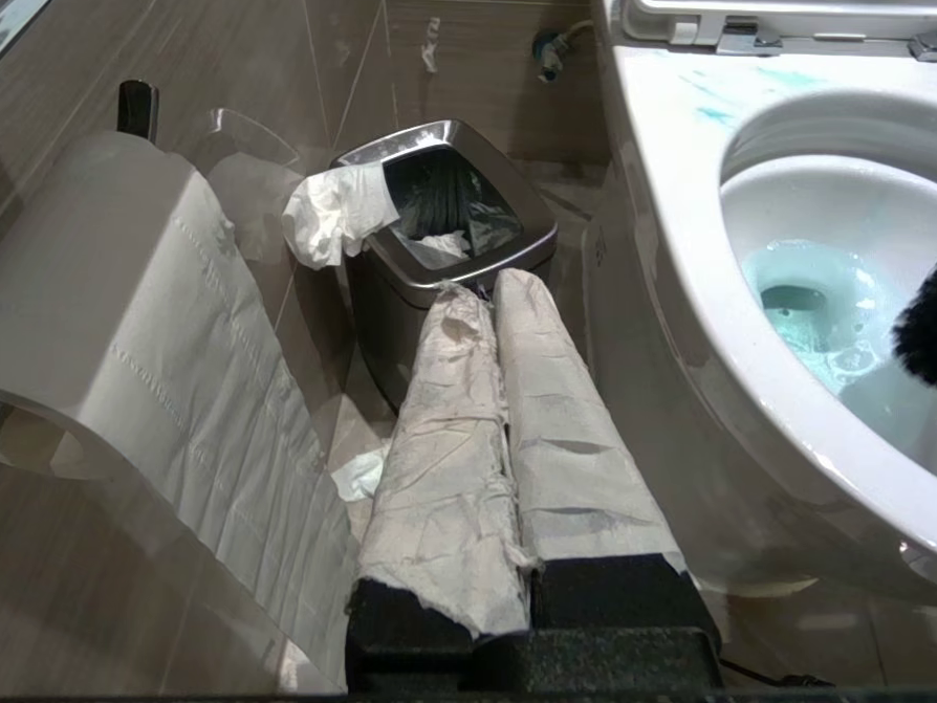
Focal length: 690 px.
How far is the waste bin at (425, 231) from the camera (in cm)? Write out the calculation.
Actual size ≈ 22.2 cm
Edges: (351, 297), (508, 160)
Size in pixels = √((508 − 351)² + (297 − 160)²) = 208 px
Depth = focal length × actual size ÷ size in pixels = 690 × 22.2 ÷ 208 = 73.6 cm
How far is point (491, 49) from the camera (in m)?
1.046
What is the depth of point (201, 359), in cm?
25.7
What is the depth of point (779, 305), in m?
0.702
